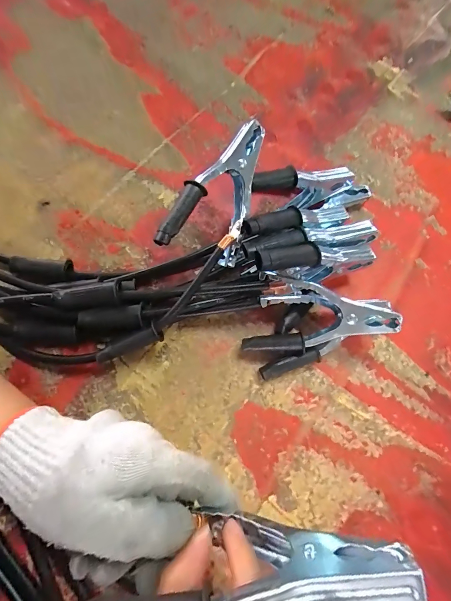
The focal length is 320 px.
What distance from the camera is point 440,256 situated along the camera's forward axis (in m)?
0.392

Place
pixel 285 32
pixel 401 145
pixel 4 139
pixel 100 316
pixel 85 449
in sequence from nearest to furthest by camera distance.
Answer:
1. pixel 85 449
2. pixel 100 316
3. pixel 4 139
4. pixel 401 145
5. pixel 285 32

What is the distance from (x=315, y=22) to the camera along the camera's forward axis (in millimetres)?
500

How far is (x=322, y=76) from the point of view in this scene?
467 mm

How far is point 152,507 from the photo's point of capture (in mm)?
186

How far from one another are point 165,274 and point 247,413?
166 millimetres

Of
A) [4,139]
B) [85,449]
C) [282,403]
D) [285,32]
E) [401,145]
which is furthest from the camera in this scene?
[285,32]

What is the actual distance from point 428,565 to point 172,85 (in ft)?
2.063

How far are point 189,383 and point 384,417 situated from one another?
0.655 feet

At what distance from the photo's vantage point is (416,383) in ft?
1.137

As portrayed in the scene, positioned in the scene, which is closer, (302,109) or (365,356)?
(365,356)

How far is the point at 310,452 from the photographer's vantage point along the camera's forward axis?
0.318 m

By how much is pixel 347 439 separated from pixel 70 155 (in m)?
0.457

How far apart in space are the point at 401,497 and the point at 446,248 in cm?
28.3

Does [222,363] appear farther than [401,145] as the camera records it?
No

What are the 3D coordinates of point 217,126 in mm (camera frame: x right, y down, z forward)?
(-12, -240, 415)

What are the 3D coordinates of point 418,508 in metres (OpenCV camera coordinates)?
(0.177, 0.190, 0.314)

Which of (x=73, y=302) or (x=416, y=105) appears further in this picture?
(x=416, y=105)

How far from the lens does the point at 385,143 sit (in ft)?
1.437

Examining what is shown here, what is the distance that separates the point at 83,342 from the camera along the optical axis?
1.066 feet

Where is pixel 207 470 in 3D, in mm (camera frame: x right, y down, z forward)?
(-11, 102, 202)

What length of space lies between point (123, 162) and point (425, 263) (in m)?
0.398

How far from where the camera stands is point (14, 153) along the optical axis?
0.379m
